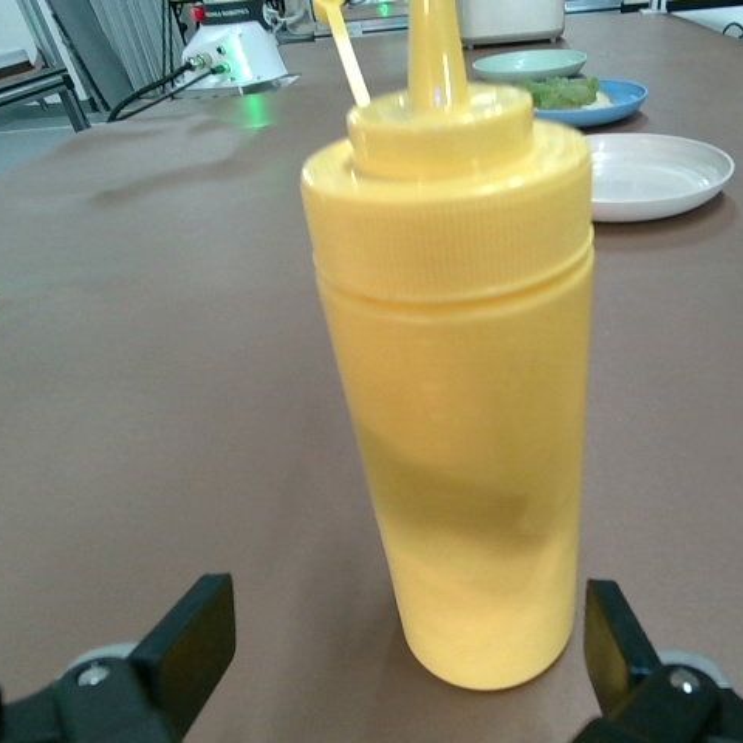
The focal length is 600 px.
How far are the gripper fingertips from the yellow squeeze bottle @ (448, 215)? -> approximately 10.6 cm
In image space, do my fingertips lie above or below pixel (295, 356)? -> below
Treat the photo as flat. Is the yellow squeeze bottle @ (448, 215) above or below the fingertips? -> above
